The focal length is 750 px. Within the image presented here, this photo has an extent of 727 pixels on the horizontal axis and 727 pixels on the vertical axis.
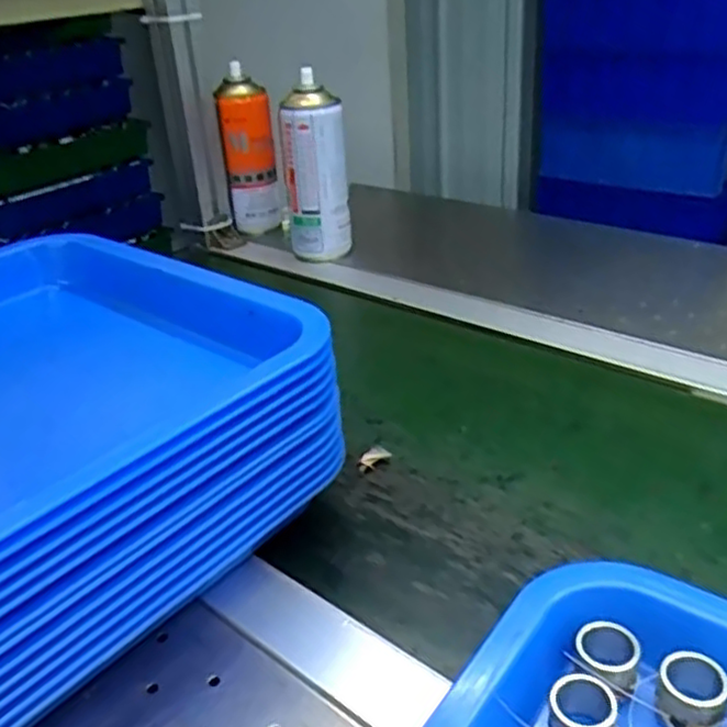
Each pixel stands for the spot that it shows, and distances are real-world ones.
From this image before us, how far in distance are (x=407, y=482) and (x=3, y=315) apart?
0.300 m

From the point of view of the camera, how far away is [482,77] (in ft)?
6.280

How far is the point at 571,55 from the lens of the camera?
1.716 m

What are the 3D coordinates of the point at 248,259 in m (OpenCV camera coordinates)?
(-0.124, -0.112, 0.807)

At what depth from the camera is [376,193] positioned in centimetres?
176.1

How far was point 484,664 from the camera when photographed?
29.3cm

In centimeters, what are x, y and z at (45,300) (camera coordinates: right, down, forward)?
(-22.6, -4.5, 53.2)

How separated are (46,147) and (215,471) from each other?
4.647 ft

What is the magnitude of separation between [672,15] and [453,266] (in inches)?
30.12

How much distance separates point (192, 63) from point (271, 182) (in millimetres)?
147

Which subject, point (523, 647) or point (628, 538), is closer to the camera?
point (523, 647)

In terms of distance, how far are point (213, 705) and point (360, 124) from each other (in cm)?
174.0

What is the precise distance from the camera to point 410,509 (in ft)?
1.436

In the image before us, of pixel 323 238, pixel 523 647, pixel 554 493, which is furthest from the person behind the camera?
pixel 323 238

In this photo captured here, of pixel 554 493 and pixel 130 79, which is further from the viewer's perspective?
pixel 130 79

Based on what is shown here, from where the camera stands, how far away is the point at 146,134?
1571 millimetres

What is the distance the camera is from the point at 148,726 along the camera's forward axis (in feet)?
1.050

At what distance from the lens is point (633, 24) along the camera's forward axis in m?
1.602

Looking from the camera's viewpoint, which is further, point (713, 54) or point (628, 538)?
point (713, 54)

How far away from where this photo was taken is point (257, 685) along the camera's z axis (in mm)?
334

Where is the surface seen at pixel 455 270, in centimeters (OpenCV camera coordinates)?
(24.9, -25.2, 202.7)

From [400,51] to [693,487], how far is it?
159.0 cm

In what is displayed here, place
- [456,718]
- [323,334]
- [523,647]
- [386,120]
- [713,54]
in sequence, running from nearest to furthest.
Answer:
1. [456,718]
2. [523,647]
3. [323,334]
4. [713,54]
5. [386,120]
